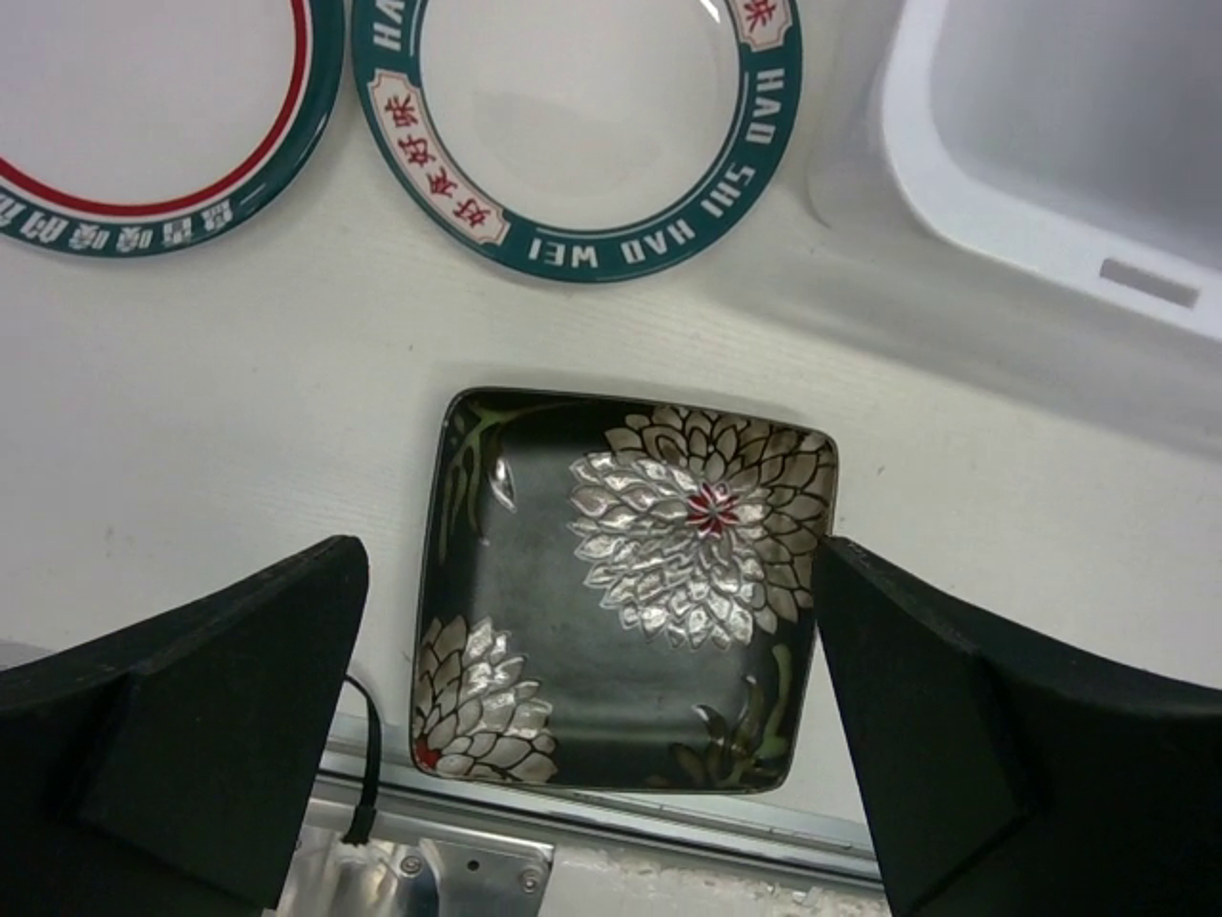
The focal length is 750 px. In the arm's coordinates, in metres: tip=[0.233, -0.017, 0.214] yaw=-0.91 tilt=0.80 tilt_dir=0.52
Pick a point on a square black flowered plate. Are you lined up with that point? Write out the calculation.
Square black flowered plate: pixel (617, 639)
Spot straight below the gripper: (545, 465)
Offset right in the image: about 0.034 m
Offset up in the image: about -0.086 m
Image right, in the arm's axes = (cos(yaw), sin(yaw)) = (cos(-0.91), sin(-0.91)) = (0.614, -0.790)
Image up, in the arm's axes = (-sin(yaw), cos(yaw)) = (0.790, 0.614)
Move = offset right * image right + offset up * image up = 0.034 * (0.614, -0.790) + (-0.086) * (0.790, 0.614) = (-0.047, -0.080) m
New position = tip + move = (0.233, -0.017) + (-0.047, -0.080) = (0.186, -0.097) m
Length of the move = sqrt((-0.047)^2 + (-0.080)^2) = 0.093 m
Lined up (within 0.02 m)? 0.093 >= 0.02, so no
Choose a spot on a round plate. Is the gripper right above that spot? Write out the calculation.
Round plate: pixel (587, 142)
Spot straight below the gripper: (545, 465)
Offset right in the image: about 0.023 m
Offset up in the image: about 0.148 m
Image right, in the arm's axes = (cos(yaw), sin(yaw)) = (cos(-0.91), sin(-0.91)) = (0.614, -0.790)
Image up, in the arm's axes = (-sin(yaw), cos(yaw)) = (0.790, 0.614)
Move = offset right * image right + offset up * image up = 0.023 * (0.614, -0.790) + 0.148 * (0.790, 0.614) = (0.131, 0.073) m
New position = tip + move = (0.233, -0.017) + (0.131, 0.073) = (0.364, 0.056) m
Length of the move = sqrt(0.131^2 + 0.073^2) = 0.150 m
Lined up (within 0.02 m)? 0.150 >= 0.02, so no
